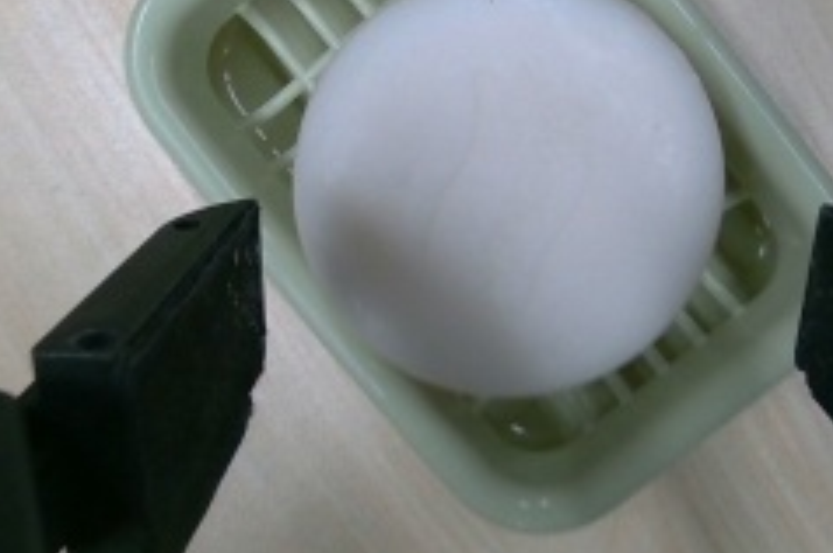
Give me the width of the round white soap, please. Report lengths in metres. It's about 0.063 meters across.
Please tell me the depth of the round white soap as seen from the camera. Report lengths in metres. Depth: 0.108 meters.
